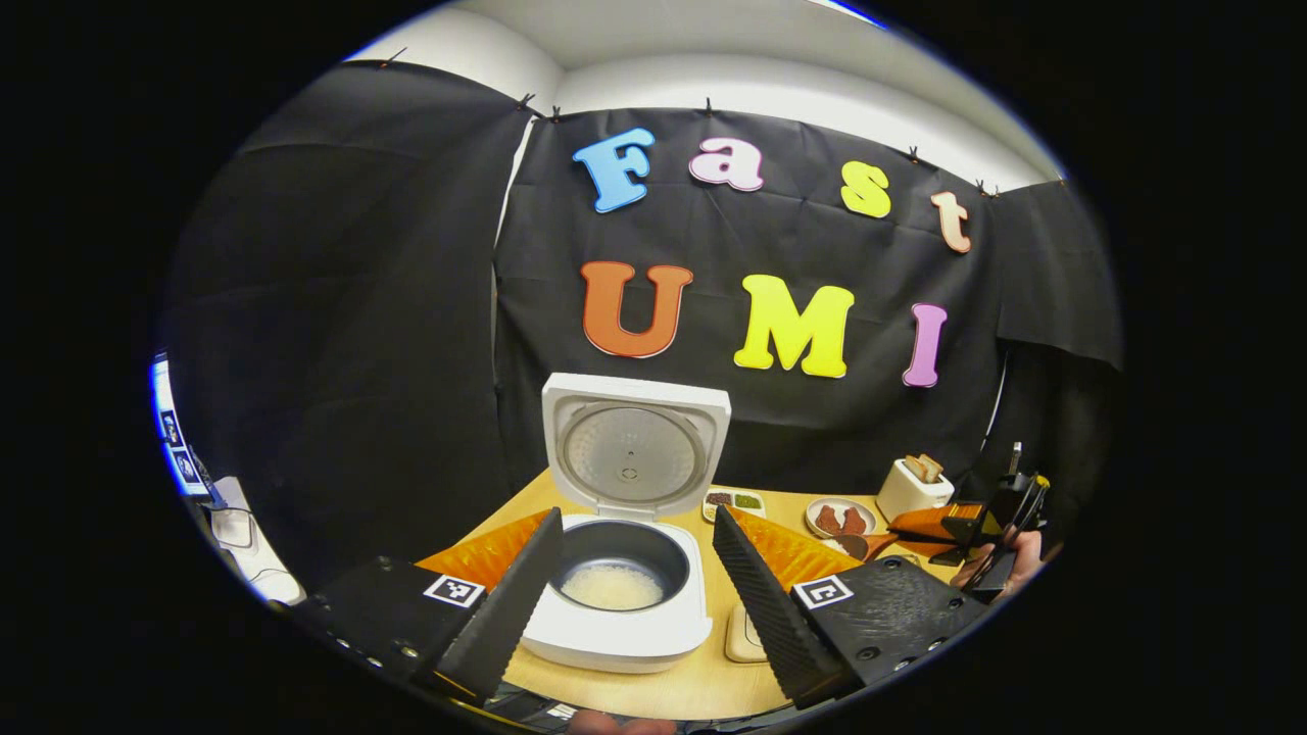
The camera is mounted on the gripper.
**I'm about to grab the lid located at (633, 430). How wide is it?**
Looks like 22.2 centimetres.

